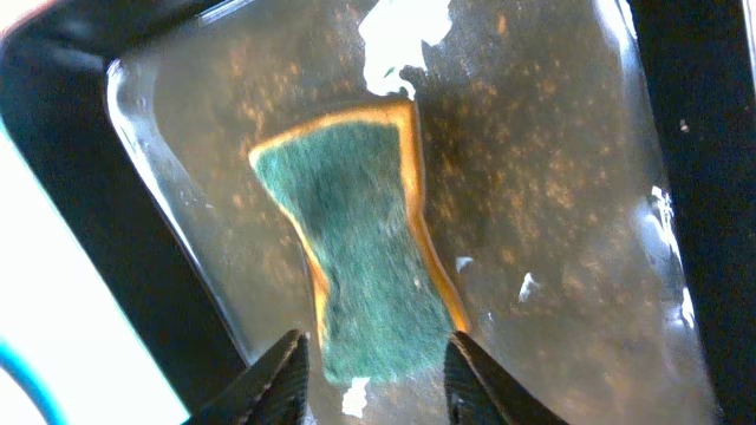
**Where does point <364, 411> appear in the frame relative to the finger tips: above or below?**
Below

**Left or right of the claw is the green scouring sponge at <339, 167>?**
Left!

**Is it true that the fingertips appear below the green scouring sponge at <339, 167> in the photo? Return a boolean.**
True

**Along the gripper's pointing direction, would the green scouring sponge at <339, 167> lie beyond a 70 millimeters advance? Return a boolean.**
false

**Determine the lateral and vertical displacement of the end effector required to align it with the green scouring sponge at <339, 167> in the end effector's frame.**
11 millimeters left and 33 millimeters up

